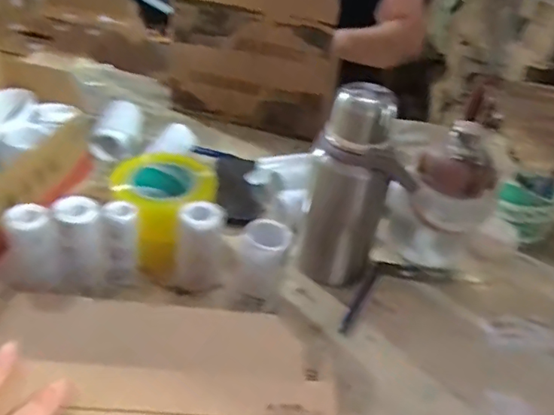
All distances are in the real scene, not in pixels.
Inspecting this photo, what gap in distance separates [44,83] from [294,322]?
0.581 m

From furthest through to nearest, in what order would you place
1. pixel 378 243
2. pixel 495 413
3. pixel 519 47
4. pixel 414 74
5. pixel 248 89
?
pixel 414 74, pixel 519 47, pixel 248 89, pixel 378 243, pixel 495 413

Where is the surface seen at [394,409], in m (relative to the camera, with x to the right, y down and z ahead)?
(0.119, 0.205, 0.537)

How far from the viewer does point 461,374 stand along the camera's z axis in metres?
0.585

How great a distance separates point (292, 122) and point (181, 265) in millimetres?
532

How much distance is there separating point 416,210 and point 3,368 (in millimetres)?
492

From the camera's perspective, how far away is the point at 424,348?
0.610 meters

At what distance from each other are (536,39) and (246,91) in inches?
42.30

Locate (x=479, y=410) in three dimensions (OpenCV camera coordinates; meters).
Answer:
(0.210, 0.211, 0.551)

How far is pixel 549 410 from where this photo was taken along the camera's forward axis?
0.552 metres

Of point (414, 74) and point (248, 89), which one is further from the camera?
point (414, 74)

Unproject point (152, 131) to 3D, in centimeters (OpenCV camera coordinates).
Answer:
(-21.9, -13.4, 92.6)

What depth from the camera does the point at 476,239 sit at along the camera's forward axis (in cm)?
75.4

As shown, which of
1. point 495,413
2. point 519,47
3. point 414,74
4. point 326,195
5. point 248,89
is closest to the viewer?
point 495,413

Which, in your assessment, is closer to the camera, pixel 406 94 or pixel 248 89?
pixel 248 89

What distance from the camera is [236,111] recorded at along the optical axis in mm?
1040

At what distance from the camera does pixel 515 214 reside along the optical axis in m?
0.802

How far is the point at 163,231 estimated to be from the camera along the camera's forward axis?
611 millimetres

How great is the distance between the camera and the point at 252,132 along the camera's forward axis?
1.068 metres

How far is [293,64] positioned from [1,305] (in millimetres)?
684

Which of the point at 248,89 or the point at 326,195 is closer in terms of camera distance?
the point at 326,195

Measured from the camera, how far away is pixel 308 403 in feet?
1.180

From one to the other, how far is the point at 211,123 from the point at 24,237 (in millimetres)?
508
